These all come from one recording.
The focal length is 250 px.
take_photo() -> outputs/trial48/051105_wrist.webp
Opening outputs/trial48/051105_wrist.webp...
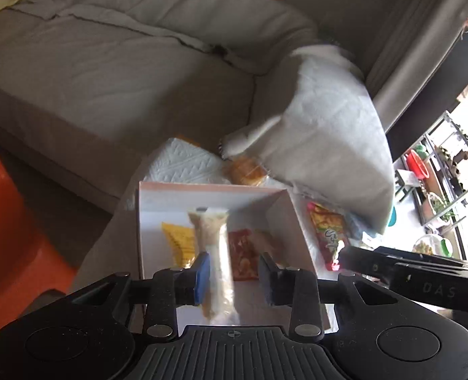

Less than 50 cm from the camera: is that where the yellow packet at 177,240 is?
yes
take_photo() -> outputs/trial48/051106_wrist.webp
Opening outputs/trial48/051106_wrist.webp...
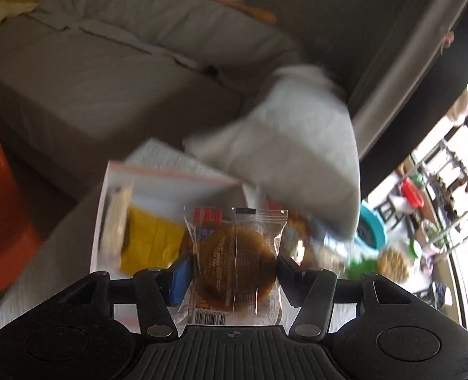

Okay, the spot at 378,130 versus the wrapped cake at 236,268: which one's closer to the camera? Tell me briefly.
The wrapped cake at 236,268, it seems.
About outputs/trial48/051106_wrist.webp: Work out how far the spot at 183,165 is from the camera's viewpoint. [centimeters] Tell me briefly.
42.5 cm, roughly.
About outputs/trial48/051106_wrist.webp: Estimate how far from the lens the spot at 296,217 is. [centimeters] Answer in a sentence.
I'd say 44.4 cm.
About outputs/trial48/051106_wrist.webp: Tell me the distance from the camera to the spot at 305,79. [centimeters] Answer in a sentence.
It's 64.8 cm away.
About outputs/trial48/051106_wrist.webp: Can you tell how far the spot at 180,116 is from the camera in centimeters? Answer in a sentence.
That's 63.6 cm.
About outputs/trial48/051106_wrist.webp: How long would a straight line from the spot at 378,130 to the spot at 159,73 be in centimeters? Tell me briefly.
Somewhere around 71.2 cm.
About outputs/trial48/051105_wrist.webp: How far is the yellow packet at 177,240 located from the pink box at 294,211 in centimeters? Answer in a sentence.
I get 15.1 cm.
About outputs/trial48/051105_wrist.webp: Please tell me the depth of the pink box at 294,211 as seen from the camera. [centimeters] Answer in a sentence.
It's 31.5 cm away.
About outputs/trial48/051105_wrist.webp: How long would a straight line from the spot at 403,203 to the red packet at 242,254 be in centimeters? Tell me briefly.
Just about 196.1 cm.
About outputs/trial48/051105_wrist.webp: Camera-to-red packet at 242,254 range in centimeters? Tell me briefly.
Somewhere near 30.4 cm.
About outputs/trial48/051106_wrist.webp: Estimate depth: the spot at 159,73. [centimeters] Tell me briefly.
Looks like 73.4 cm.
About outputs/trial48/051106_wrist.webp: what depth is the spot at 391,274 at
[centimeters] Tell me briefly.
34.7 cm or so.
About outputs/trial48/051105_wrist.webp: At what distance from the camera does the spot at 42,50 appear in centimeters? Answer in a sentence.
It's 51.0 cm away.
